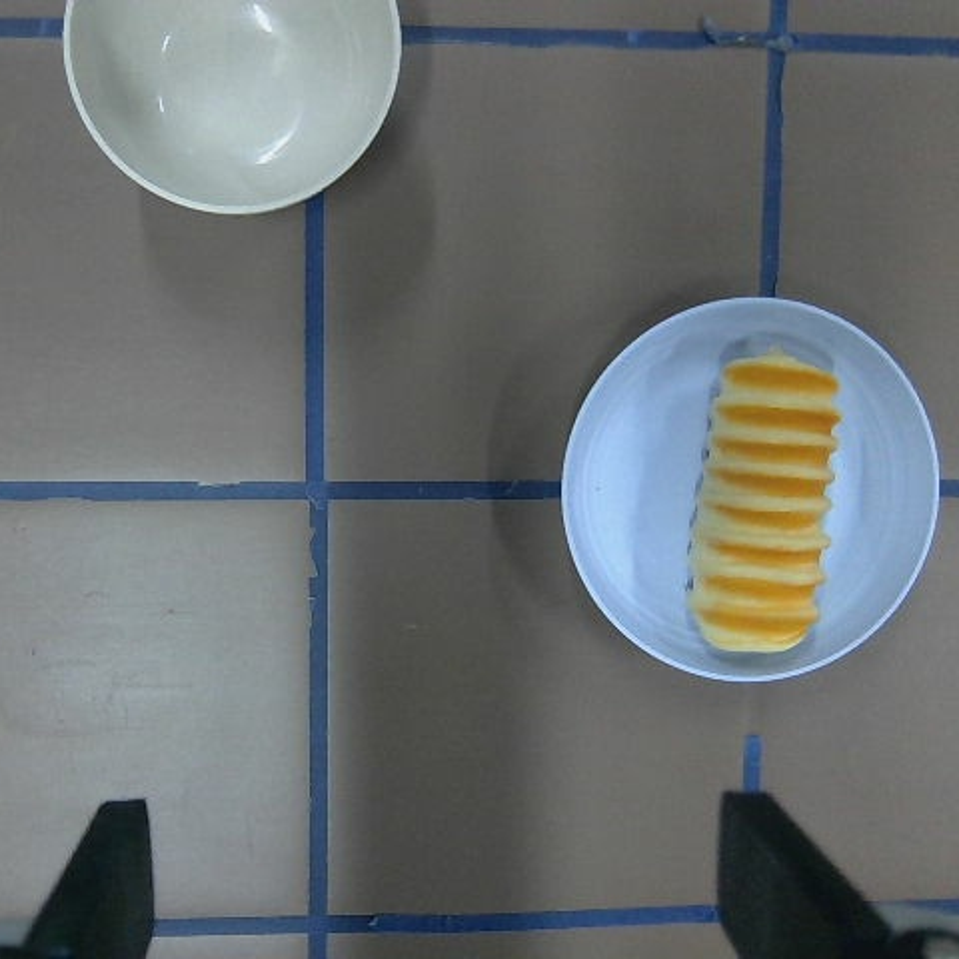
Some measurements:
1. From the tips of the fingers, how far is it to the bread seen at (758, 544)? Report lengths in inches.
14.0 in
